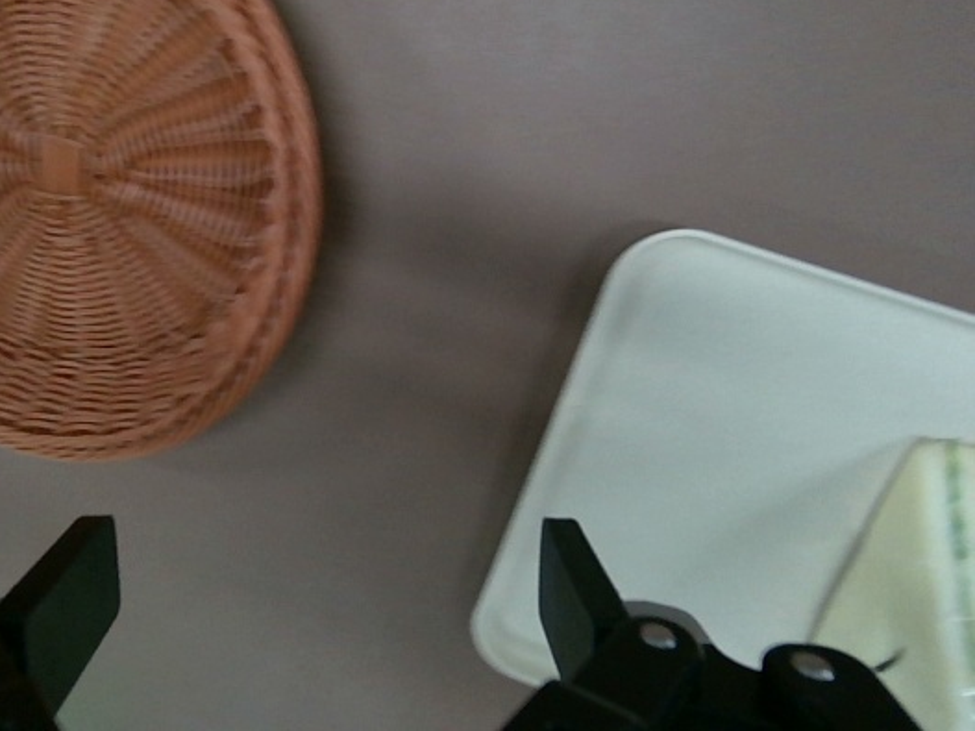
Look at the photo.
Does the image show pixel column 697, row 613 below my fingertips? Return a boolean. True.
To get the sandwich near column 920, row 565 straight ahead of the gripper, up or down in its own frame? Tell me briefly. It's down in the gripper's frame.
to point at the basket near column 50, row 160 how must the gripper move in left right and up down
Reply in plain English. 163 millimetres left and 87 millimetres up to line up with the basket near column 50, row 160.
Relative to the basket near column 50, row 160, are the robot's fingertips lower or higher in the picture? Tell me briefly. In the picture, the robot's fingertips appear lower than the basket near column 50, row 160.
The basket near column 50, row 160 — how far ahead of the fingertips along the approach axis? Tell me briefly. Something like 229 millimetres.
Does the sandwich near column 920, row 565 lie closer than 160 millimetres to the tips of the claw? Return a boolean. false
